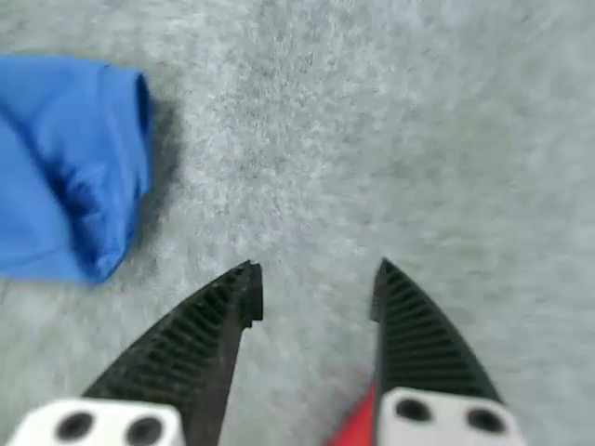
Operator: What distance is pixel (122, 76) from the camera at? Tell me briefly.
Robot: The estimated depth of pixel (122, 76) from the camera is 19.0 cm.
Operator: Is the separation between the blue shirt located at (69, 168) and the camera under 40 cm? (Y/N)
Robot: Y
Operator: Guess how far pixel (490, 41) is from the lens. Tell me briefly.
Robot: In this image, the depth of pixel (490, 41) is roughly 23.8 cm.
